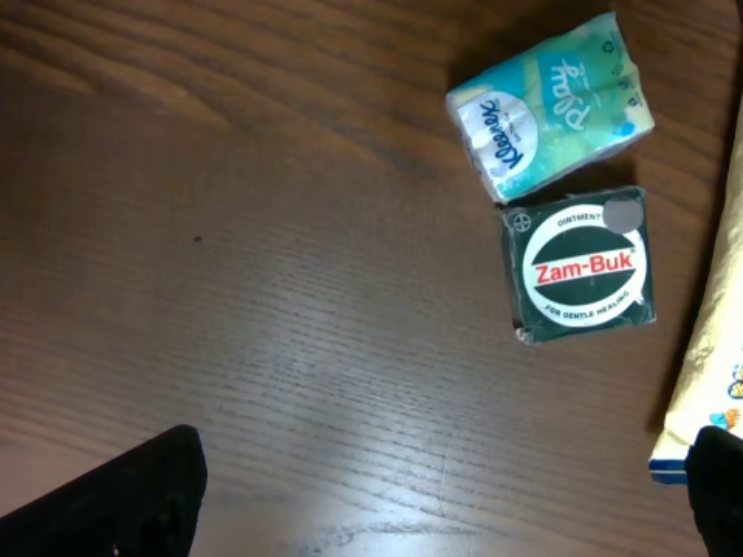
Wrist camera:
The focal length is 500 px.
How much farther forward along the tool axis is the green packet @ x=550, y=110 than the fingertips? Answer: 142 mm
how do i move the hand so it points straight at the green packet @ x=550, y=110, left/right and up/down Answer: Right 44 mm; up 44 mm
